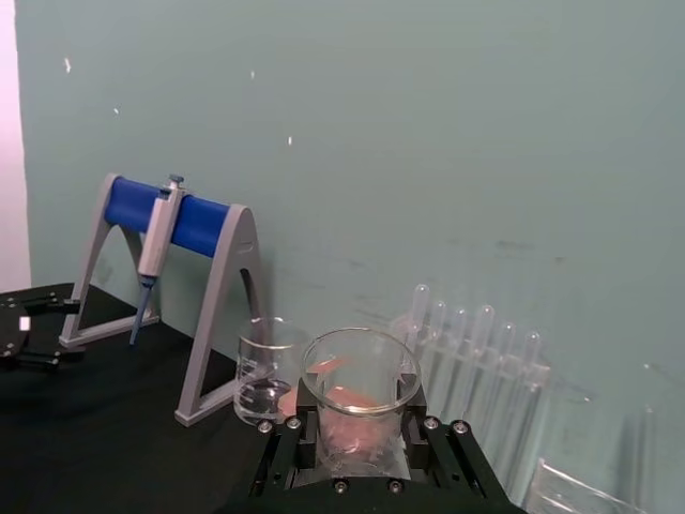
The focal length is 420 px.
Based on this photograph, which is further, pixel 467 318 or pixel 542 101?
pixel 467 318

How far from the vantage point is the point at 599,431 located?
406 mm

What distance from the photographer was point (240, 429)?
20.64 inches

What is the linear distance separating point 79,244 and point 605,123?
1.000 meters

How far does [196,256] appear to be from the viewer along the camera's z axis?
710 mm

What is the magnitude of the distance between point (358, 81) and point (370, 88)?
0.066 feet

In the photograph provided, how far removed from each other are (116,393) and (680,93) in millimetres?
692

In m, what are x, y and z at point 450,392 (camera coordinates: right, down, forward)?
(0.126, 0.155, 0.481)

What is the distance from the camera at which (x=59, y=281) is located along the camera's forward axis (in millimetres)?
1015

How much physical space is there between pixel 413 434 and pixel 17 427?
53.2 cm

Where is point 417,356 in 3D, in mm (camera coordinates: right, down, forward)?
(92, 116, 495)

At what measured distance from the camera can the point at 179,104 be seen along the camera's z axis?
0.681m

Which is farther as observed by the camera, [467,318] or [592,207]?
[467,318]

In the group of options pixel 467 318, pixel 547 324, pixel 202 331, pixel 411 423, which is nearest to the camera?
pixel 411 423

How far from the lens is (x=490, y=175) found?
0.429 meters

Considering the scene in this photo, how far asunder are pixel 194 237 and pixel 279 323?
16.3 centimetres

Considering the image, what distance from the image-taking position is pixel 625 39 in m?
0.353

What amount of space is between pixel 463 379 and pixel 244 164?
41.7cm

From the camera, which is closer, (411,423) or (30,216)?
(411,423)

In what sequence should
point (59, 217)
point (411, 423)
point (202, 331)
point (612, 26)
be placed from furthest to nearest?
point (59, 217), point (202, 331), point (612, 26), point (411, 423)

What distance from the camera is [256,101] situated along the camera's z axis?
1.929ft

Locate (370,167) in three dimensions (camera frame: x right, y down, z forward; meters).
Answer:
(0.037, -0.107, 0.503)

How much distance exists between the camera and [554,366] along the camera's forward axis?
0.420 m
